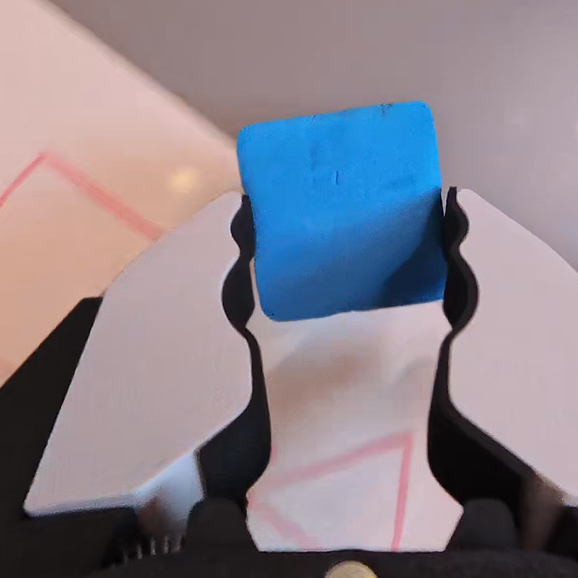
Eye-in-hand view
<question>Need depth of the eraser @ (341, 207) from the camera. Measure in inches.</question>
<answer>about 5.0 in</answer>
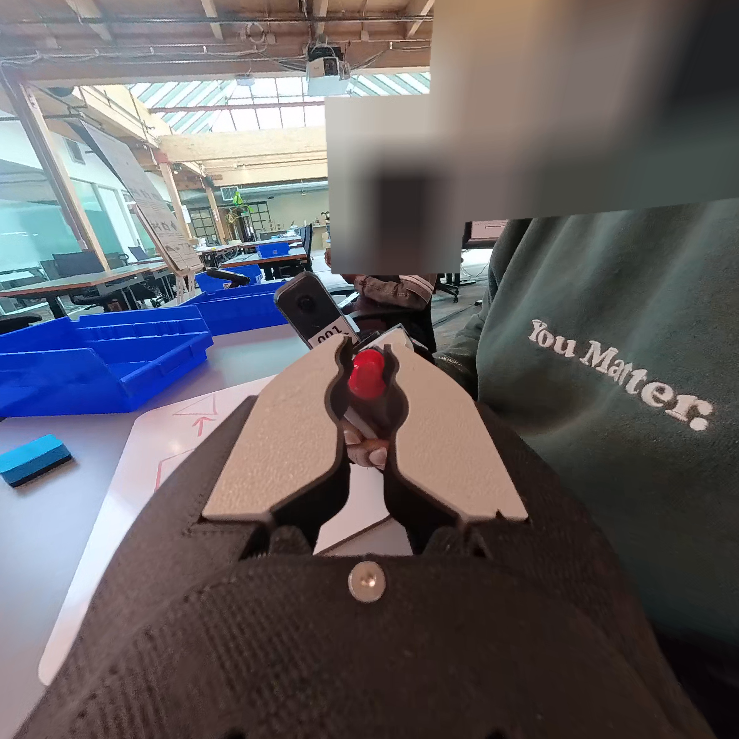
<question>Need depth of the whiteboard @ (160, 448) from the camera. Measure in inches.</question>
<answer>about 13.7 in</answer>
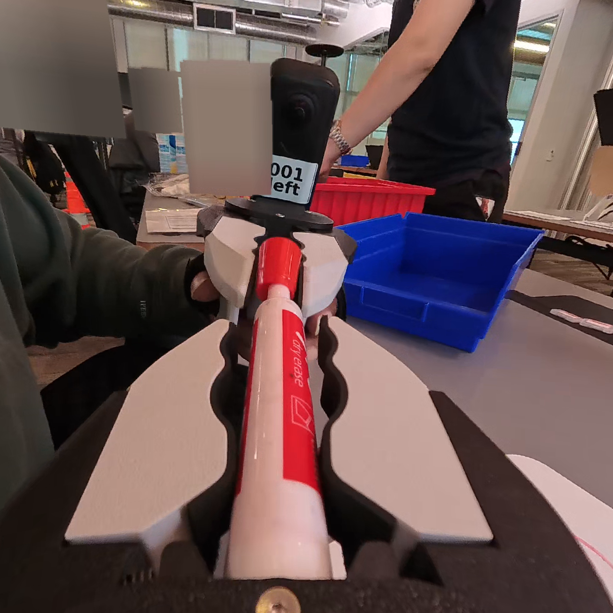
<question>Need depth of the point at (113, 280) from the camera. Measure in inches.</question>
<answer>about 13.7 in</answer>
